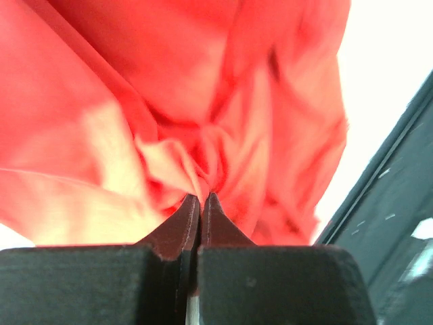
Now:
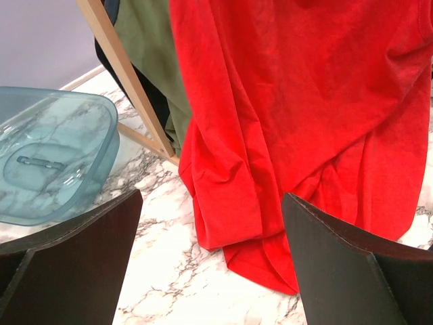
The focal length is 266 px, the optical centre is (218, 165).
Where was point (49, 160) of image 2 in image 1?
out of view
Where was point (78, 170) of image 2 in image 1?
out of view
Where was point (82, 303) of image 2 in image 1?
on the gripper
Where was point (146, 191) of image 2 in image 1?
out of view
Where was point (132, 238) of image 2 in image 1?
on the gripper
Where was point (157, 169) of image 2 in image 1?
out of view
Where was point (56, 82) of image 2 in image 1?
out of view
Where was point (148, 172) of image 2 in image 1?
out of view
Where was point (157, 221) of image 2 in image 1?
out of view
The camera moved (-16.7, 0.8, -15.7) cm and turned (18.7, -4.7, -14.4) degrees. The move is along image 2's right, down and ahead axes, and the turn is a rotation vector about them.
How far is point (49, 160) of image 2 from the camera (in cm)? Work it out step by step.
In image 1: out of view, so can't triangulate
Estimated depth ≈ 52.7 cm
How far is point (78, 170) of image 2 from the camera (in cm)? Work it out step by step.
In image 1: out of view, so can't triangulate
Estimated depth ≈ 50.5 cm
